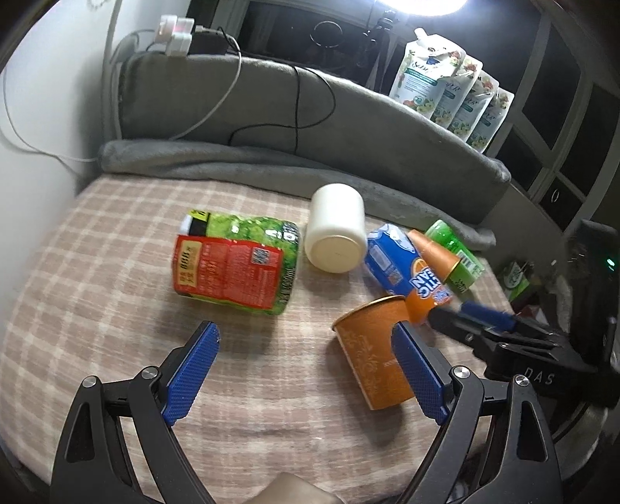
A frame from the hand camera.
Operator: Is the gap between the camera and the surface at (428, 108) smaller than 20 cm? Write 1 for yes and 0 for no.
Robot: 0
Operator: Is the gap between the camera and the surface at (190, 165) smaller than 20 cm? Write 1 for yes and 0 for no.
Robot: 0
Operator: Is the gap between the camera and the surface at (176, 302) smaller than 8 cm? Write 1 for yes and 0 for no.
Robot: 0
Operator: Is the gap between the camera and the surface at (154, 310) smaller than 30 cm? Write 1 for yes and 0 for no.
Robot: 1
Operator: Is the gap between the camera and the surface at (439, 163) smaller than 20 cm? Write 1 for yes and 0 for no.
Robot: 0
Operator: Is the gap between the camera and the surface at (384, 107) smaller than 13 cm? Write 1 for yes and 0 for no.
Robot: 0
